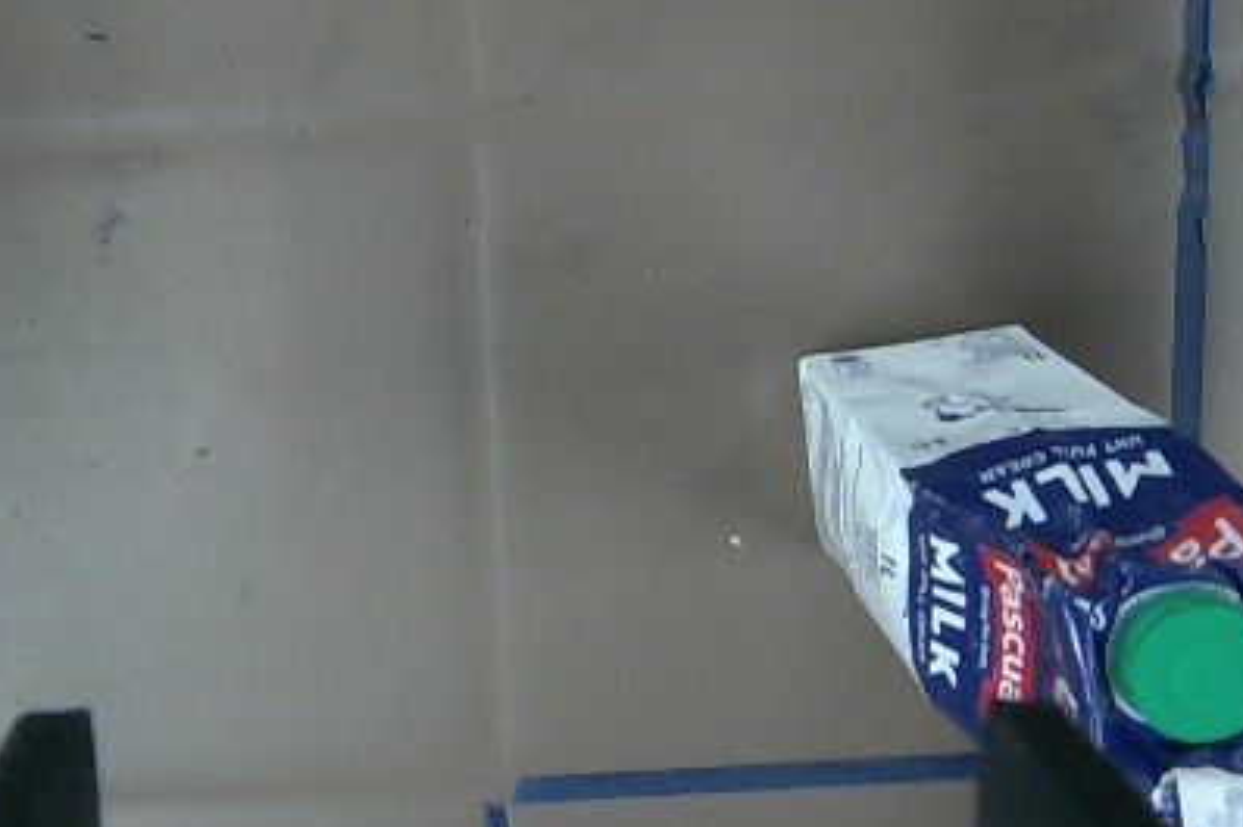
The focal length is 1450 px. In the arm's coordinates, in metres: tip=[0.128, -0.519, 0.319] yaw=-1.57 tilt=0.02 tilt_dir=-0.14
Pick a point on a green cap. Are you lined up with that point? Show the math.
Green cap: at (1197, 669)
Spot straight below the gripper: (464, 323)
Gap right in the picture ≈ 0.145 m
Gap up in the picture ≈ -0.046 m
Picture right, in the arm's axes = (cos(yaw), sin(yaw)) = (cos(-1.57), sin(-1.57)) = (0.001, -1.000)
Picture up, in the arm's axes = (-sin(yaw), cos(yaw)) = (1.000, 0.001)
Move = gap right · picture right + gap up · picture up = 0.145 · (0.001, -1.000) + (-0.046) · (1.000, 0.001) = (-0.046, -0.145) m
Target = tip + move = (0.128, -0.519) + (-0.046, -0.145) = (0.082, -0.664) m
Distance to move = √((-0.046)² + (-0.145)²) = 0.152 m
Lined up (within 0.02 m)? 0.152 ≥ 0.02, so no
